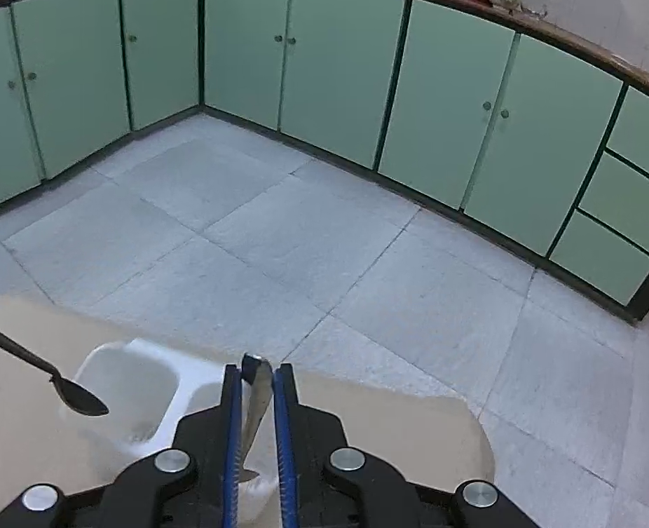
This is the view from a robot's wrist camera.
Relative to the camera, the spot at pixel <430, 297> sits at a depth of 128cm.
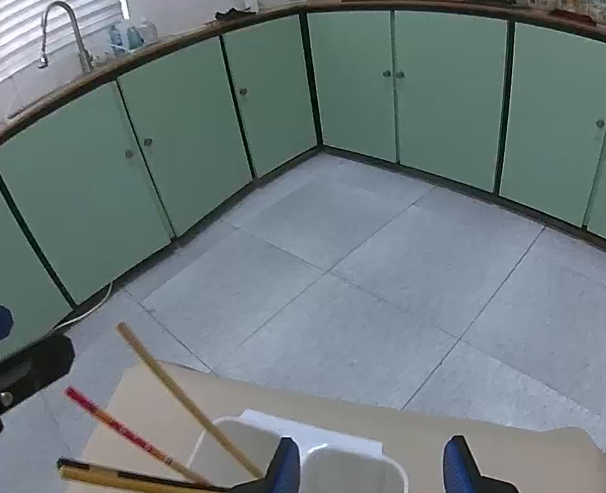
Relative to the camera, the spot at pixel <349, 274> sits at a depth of 133cm.
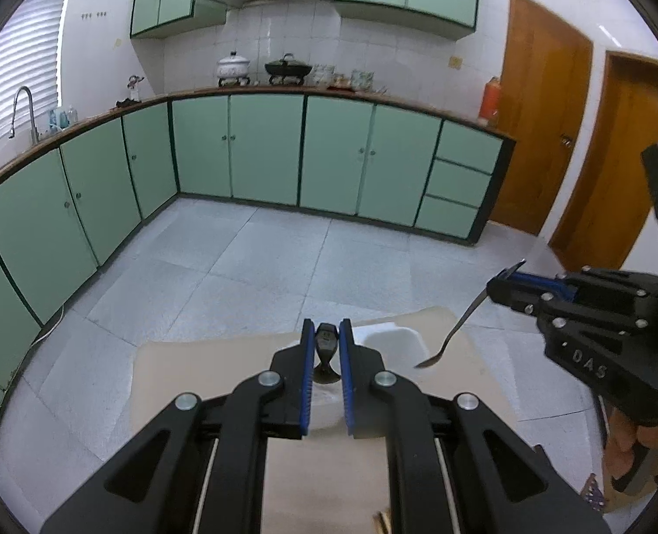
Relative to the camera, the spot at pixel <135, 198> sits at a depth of 128cm.
